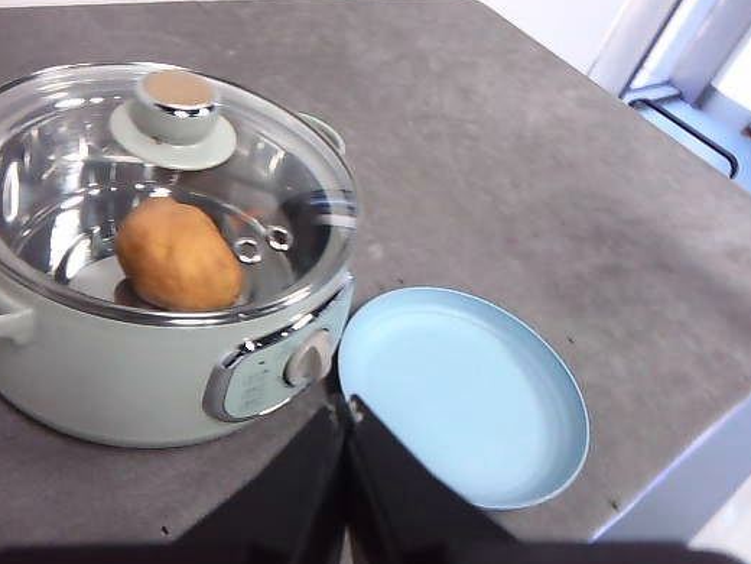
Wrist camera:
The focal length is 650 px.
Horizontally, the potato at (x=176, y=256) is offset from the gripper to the left.
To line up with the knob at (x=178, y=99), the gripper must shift left.
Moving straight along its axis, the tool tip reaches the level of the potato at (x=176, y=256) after 0.262 m.
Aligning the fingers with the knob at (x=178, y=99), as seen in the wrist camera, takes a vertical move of 0.041 m up.
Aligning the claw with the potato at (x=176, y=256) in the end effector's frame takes 0.101 m left and 0.051 m down.
